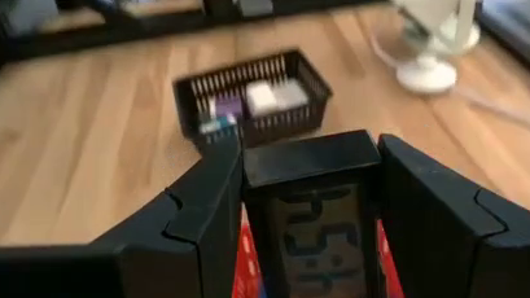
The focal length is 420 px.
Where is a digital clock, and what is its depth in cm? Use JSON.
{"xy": [311, 214], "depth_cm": 9.7}
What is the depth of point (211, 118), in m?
0.467
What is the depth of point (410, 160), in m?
0.089
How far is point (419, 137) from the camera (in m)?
0.438
